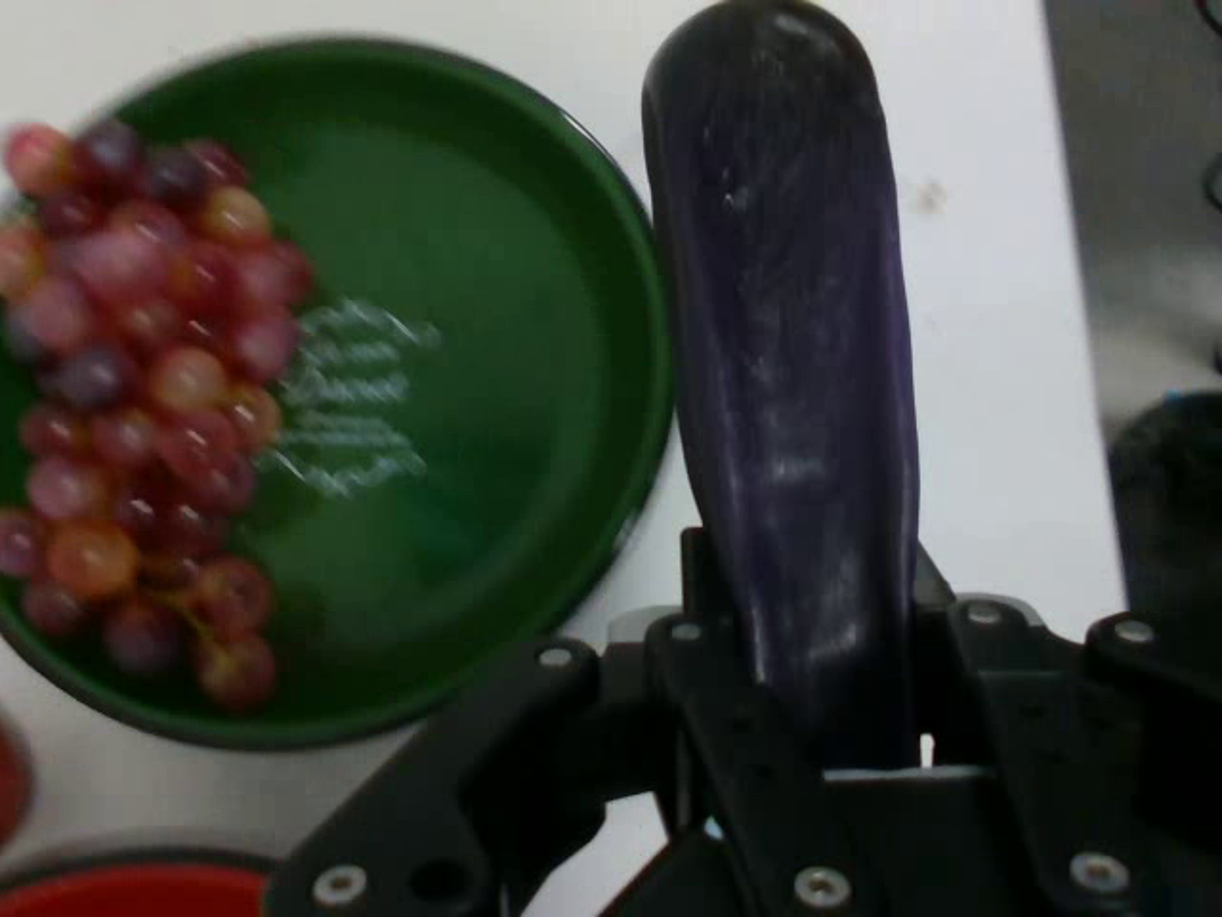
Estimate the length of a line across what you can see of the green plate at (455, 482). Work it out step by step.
Real size ≈ 21.1 cm
Opposite edges: (281, 745), (445, 53)
Apparent size = sqrt((445 - 281)^2 + (745 - 53)^2) = 711 px
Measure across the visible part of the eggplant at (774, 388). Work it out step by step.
Real size ≈ 3.5 cm
Opposite edges: (678, 400), (912, 371)
Apparent size = sqrt((912 - 678)^2 + (400 - 371)^2) = 236 px
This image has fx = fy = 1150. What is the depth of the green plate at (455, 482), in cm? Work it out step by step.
Distance = focal length * real size / apparent size = 1150 * 21.1 / 711 = 34.1 cm
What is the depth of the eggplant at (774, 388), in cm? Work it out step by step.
Distance = focal length * real size / apparent size = 1150 * 3.5 / 236 = 17.1 cm
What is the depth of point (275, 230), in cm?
37.1
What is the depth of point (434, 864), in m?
0.104
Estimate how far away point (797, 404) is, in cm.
16.9
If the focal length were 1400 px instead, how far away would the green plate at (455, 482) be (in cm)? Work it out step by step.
Distance = focal length * real size / apparent size = 1400 * 21.1 / 711 = 41.5 cm
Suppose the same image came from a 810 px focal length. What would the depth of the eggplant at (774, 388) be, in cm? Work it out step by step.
Distance = focal length * real size / apparent size = 810 * 3.5 / 236 = 12.0 cm
